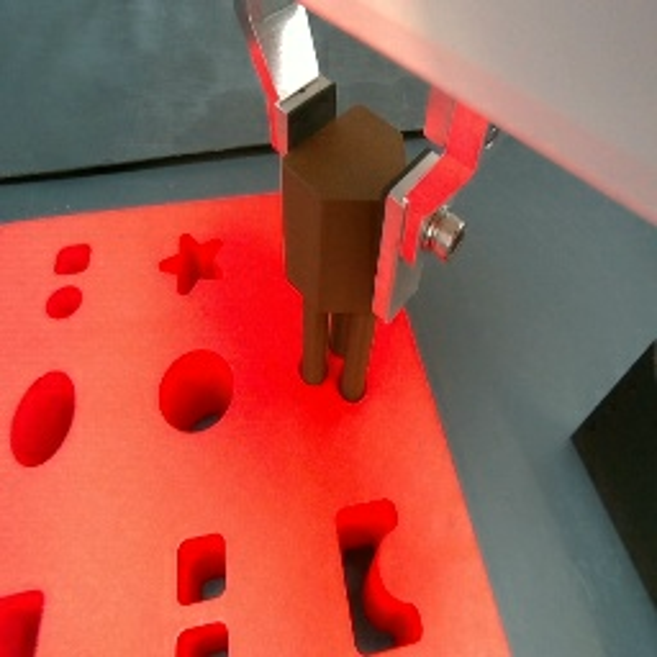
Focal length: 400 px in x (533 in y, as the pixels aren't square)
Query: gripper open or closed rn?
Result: Closed on a brown part
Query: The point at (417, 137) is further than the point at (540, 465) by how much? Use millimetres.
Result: 168
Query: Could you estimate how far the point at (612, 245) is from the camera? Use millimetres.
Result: 335
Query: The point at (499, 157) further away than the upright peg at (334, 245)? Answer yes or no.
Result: yes
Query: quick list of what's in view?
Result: Gripper, brown pronged peg, red board with cutouts, dark object
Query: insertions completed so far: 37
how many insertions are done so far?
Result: 37 insertions have been completed so far.
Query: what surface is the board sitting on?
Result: A plain blue-grey surface
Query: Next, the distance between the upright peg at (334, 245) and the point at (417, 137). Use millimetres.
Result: 314
